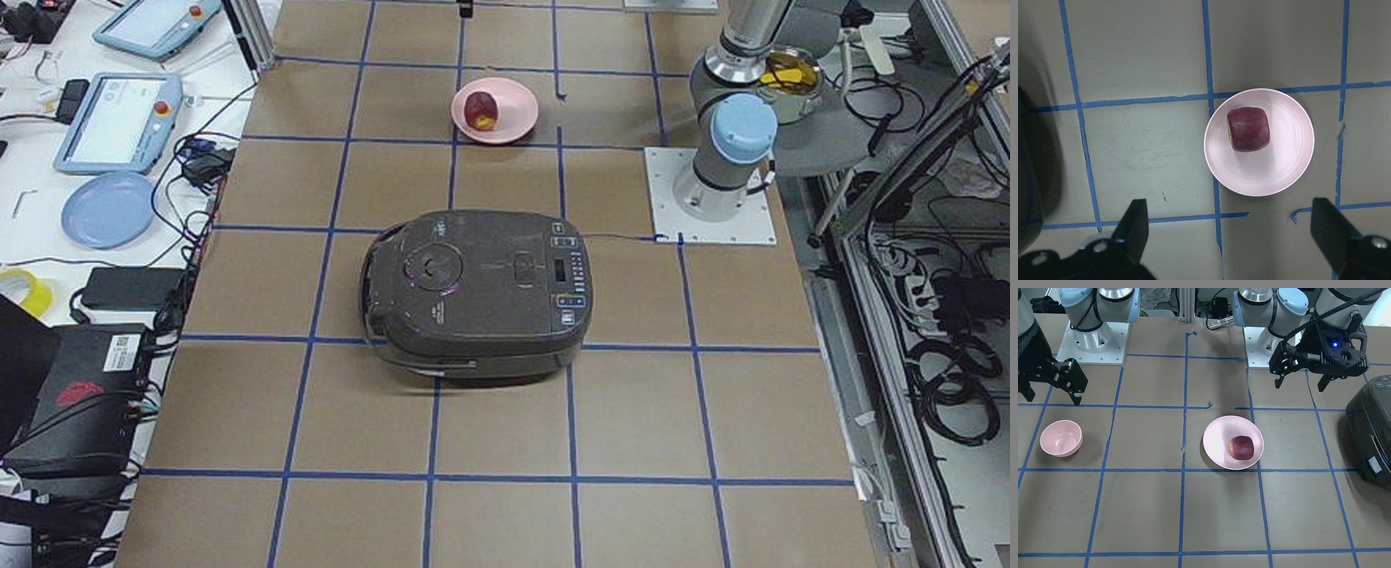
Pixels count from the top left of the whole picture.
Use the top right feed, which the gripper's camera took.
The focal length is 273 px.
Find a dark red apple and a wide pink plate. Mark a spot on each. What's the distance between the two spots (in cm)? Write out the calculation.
Dark red apple: pixel (1249, 128), depth ~ 42.3 cm
Wide pink plate: pixel (1291, 157), depth ~ 50.8 cm
Difference in the image plane ~ 10.4 cm
Depth difference = 50.8 - 42.3 = 8.5 cm
Distance = sqrt(difference in the image plane**2 + depth difference**2) = sqrt(10.4**2 + 8.5**2) = 13.4 cm
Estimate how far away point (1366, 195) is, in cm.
53.9
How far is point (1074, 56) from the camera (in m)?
0.471
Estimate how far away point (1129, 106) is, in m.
0.492
